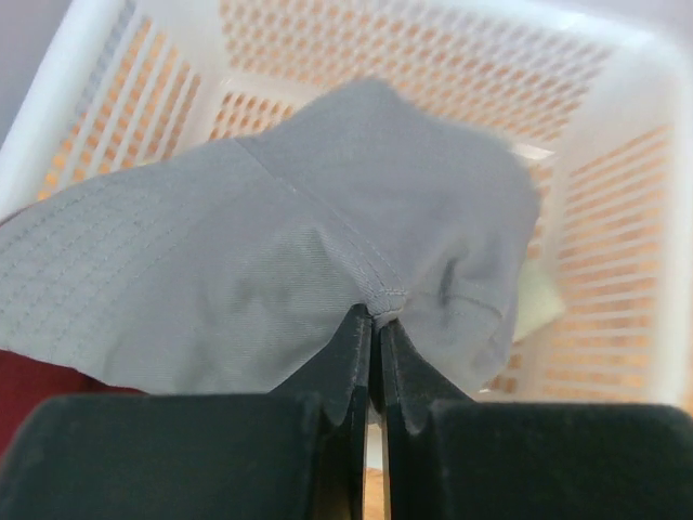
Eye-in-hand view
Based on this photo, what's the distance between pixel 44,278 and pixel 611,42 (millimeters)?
Close to 303 mm.
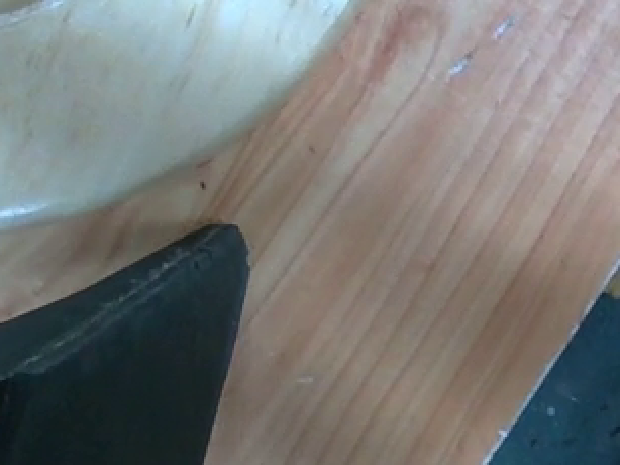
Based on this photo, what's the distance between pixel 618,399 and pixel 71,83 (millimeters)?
Close to 121 mm.
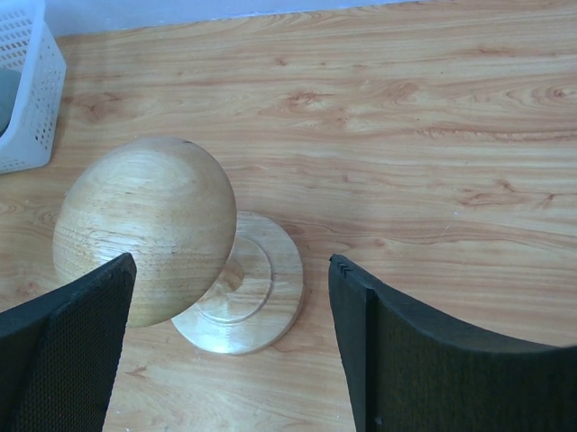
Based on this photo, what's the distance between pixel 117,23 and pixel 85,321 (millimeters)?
Close to 640 mm.
